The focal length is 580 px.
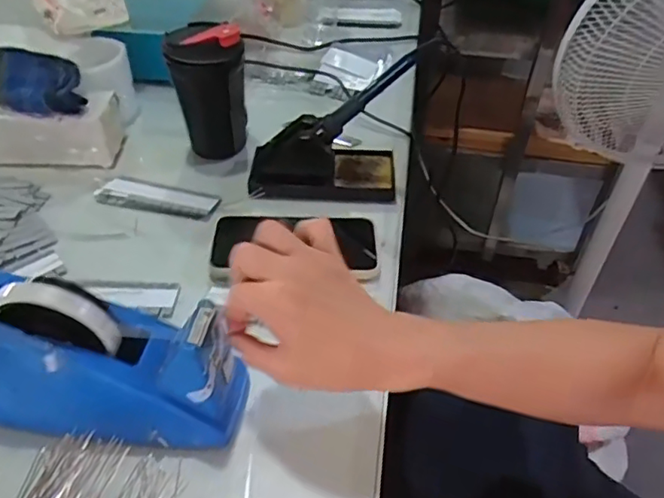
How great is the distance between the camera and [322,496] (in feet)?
1.313

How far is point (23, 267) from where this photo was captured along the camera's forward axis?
54.0cm

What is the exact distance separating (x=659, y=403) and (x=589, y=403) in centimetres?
4.2

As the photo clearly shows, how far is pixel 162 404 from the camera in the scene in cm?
39.4

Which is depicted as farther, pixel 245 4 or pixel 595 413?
pixel 245 4

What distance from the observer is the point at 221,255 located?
1.839 ft

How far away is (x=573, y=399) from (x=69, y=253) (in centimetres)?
46.3

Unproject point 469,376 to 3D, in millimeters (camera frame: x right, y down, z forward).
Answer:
(87, 81, 365)

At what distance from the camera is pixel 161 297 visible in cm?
52.2

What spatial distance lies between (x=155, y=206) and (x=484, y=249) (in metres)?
1.176

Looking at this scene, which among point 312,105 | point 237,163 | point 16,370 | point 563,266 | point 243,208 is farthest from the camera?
point 563,266

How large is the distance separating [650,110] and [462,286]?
1.336 feet

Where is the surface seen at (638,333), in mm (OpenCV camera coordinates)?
(208, 57, 390)

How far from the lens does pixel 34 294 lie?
36.6 cm

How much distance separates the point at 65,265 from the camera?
55.0cm

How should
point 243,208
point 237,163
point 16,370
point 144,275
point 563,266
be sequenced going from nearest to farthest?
point 16,370 < point 144,275 < point 243,208 < point 237,163 < point 563,266

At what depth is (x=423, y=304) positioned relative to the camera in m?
0.992

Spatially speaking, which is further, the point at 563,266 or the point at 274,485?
the point at 563,266

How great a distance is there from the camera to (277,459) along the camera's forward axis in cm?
41.6

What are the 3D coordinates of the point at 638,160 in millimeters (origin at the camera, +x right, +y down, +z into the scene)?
(462, -133, 866)

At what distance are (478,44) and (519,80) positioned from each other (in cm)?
33.2

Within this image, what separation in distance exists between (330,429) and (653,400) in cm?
22.3

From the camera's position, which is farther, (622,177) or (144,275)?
(622,177)
